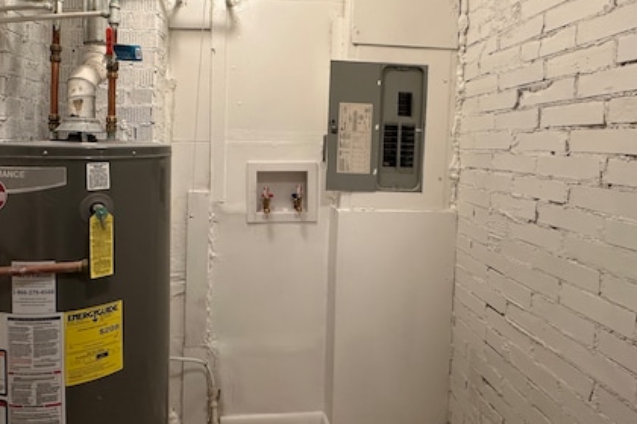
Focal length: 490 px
Looking at the electrical panel at [375, 126], how wide is it? [cm] Round it.
Answer: 34cm
